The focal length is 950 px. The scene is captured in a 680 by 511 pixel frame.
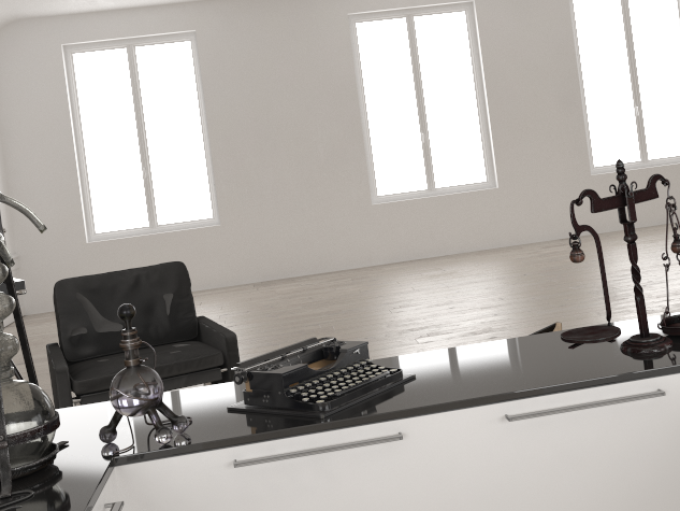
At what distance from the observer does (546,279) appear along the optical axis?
9.70 m

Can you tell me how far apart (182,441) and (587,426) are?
0.92 meters

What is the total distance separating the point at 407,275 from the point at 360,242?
5.50ft

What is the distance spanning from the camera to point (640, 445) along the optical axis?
2.22 metres

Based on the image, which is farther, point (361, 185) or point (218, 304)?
point (361, 185)

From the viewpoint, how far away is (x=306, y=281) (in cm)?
1227

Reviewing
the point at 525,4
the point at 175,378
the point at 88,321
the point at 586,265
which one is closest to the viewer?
the point at 175,378

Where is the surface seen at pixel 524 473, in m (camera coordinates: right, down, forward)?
(0.42, 0.49, 2.20)

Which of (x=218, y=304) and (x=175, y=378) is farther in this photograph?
(x=218, y=304)

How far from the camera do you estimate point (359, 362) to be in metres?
2.49

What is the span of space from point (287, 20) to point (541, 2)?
3.56 m

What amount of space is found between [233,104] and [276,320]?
167 inches

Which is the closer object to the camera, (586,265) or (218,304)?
(586,265)

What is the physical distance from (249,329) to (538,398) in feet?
23.1

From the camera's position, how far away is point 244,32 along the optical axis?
1261cm

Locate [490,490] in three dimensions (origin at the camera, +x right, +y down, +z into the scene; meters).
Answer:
(0.34, 0.53, 2.20)

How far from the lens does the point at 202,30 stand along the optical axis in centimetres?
1257

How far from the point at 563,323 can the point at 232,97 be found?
22.1 ft

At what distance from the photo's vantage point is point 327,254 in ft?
42.5

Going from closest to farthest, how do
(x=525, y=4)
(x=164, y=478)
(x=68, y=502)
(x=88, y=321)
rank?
(x=68, y=502) → (x=164, y=478) → (x=88, y=321) → (x=525, y=4)

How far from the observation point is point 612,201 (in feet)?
7.73

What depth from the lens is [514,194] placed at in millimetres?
13087

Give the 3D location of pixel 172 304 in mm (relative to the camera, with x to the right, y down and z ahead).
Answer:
(-1030, 298, 5991)
